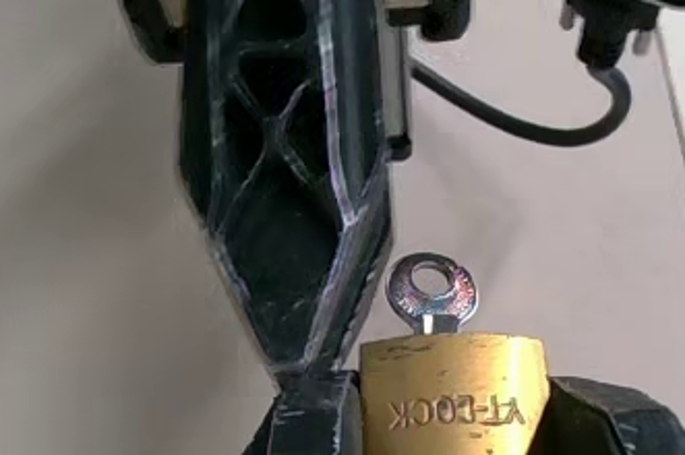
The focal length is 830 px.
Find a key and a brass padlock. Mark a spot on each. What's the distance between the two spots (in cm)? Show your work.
Key: at (429, 292), depth ≈ 11.8 cm
Brass padlock: at (450, 414), depth ≈ 10.0 cm
Gap across the image ≈ 1.6 cm
Depth gap = 11.8 − 10.0 = 1.8 cm
Total distance = √(gap across the image² + depth gap²) = √(1.6² + 1.8²) = 2.4 cm
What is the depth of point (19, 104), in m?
0.202
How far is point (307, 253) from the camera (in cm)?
10.3
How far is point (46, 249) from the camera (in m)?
0.191
